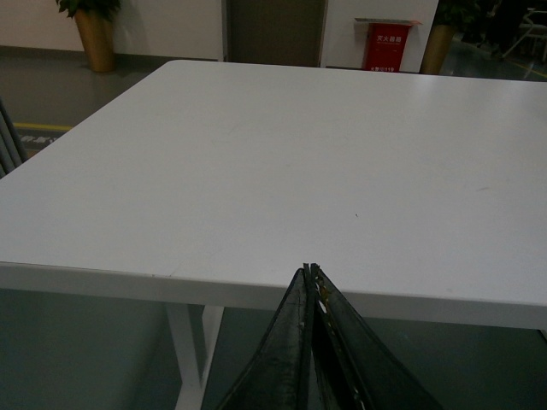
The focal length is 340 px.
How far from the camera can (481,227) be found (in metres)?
0.291

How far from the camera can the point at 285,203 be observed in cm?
30.8

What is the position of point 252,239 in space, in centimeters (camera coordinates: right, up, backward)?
(-1.6, -2.3, -26.4)

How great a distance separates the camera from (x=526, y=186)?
0.356m

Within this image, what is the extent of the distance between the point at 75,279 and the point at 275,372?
0.729 feet

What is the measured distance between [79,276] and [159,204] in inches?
3.54

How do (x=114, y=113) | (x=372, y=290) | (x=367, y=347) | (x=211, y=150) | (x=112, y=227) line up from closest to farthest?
(x=367, y=347), (x=372, y=290), (x=112, y=227), (x=211, y=150), (x=114, y=113)

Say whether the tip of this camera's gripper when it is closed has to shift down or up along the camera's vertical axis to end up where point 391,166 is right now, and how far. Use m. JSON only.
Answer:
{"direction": "up", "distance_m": 0.069}

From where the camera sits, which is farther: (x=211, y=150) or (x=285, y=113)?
(x=285, y=113)

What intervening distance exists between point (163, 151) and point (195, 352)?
47.4 cm

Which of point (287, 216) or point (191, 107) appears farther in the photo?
point (191, 107)

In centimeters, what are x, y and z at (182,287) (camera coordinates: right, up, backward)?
(-6.1, -5.2, -23.1)

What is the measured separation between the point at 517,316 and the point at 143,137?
0.410 m

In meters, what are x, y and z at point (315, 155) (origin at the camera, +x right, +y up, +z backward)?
(0.049, 0.062, -0.392)

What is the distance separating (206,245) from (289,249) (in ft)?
0.203

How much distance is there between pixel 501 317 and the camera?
0.229 m

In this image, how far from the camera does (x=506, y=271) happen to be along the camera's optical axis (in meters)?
0.247

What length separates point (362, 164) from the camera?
38.1 centimetres

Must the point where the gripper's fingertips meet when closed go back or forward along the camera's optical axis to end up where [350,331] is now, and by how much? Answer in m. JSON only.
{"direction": "back", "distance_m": 0.029}

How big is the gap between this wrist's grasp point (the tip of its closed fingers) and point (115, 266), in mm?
177

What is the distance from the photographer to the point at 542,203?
0.329 meters

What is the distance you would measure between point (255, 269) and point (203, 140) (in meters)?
0.231

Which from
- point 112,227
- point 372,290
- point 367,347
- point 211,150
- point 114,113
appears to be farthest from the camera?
point 114,113

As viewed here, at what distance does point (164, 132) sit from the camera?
43.1 cm

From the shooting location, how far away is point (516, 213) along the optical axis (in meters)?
0.313

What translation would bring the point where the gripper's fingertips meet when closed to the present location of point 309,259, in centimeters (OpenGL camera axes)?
(1.8, -1.4, -14.6)

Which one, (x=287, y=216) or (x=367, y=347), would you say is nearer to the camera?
(x=367, y=347)
